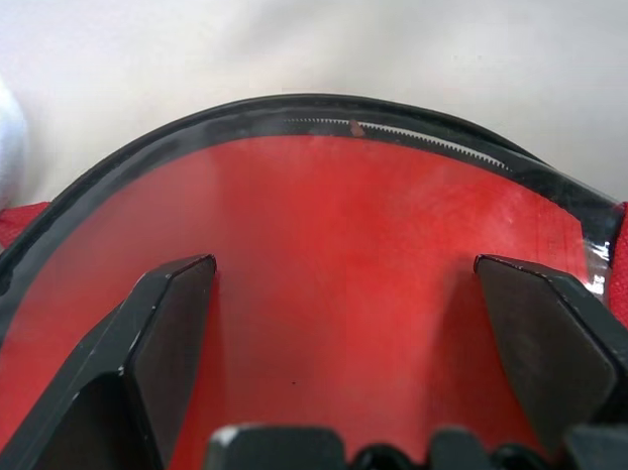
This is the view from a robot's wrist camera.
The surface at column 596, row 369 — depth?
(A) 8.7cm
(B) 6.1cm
B

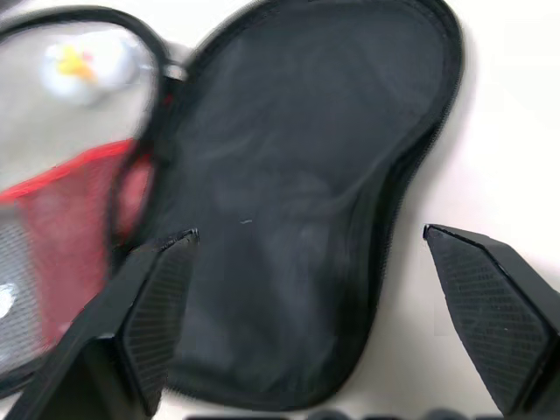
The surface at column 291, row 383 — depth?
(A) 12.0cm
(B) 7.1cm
A

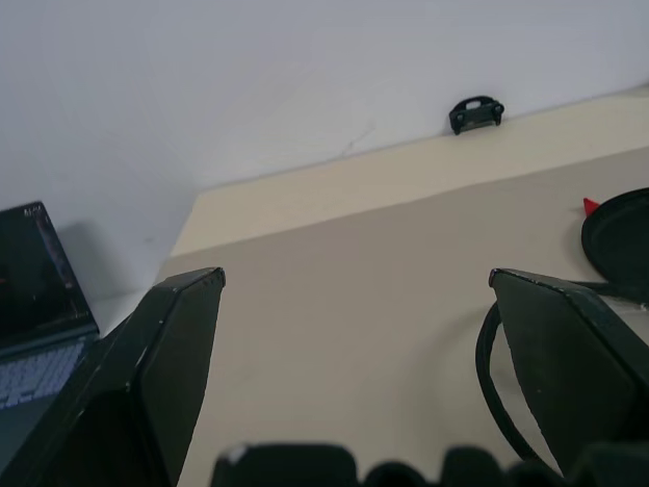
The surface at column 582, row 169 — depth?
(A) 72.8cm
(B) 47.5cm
B

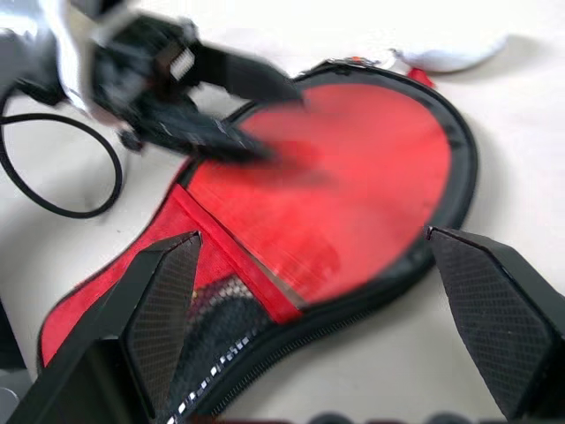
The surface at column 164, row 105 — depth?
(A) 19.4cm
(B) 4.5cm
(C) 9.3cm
A

